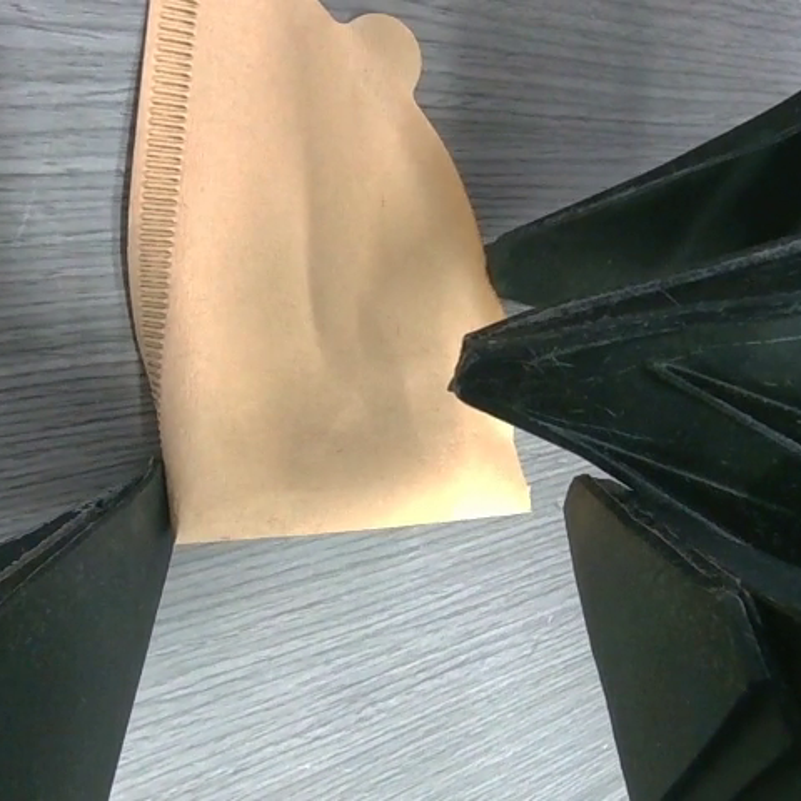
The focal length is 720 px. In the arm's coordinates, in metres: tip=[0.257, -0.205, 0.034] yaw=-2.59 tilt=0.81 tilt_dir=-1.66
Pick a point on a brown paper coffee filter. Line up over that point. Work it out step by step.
Brown paper coffee filter: pixel (311, 287)
Spot straight below the gripper: (327, 464)
Error right in the picture ≈ -0.002 m
Error up in the picture ≈ 0.040 m
Picture right, in the arm's axes = (cos(yaw), sin(yaw)) = (cos(-2.59), sin(-2.59)) = (-0.852, -0.524)
Picture up, in the arm's axes = (-sin(yaw), cos(yaw)) = (0.524, -0.852)
Move = error right × picture right + error up × picture up = -0.002 × (-0.852, -0.524) + 0.040 × (0.524, -0.852) = (0.023, -0.033) m
New position = tip + move = (0.257, -0.205) + (0.023, -0.033) = (0.280, -0.238) m
Length of the move = √(0.023² + (-0.033)²) = 0.040 m
Lined up already (within 0.02 m)? 0.040 ≥ 0.02, so no
